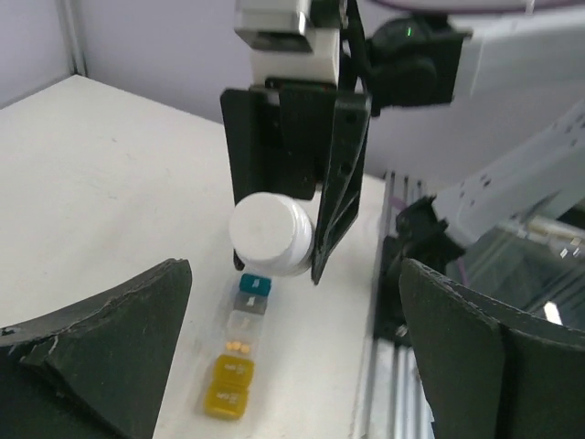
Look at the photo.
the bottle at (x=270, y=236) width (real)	51 millimeters
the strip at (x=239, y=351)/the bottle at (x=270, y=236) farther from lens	the strip
